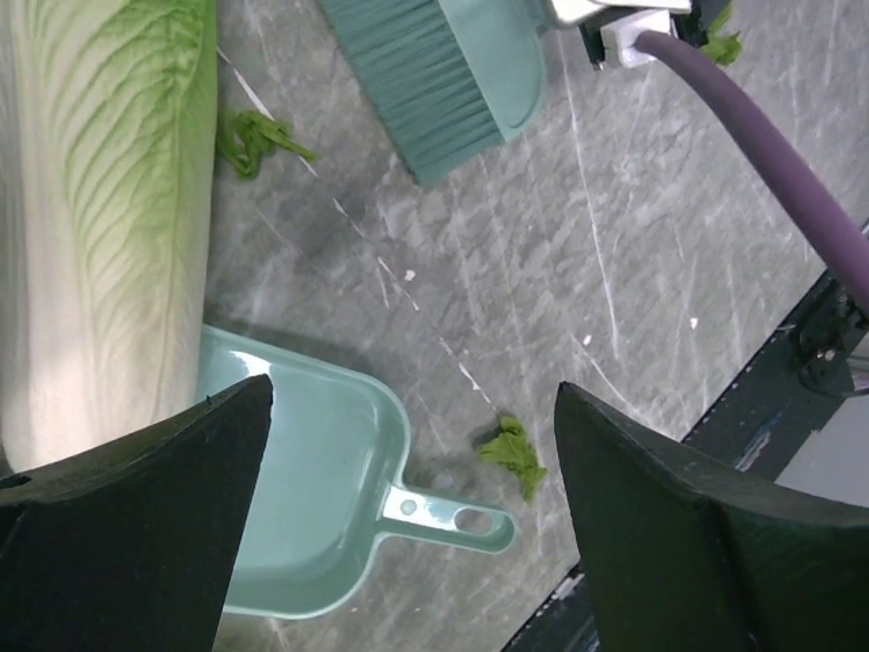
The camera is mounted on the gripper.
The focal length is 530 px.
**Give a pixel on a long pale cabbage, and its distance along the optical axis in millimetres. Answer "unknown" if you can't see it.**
(109, 204), 187 mm

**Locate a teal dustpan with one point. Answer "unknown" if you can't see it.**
(312, 501)

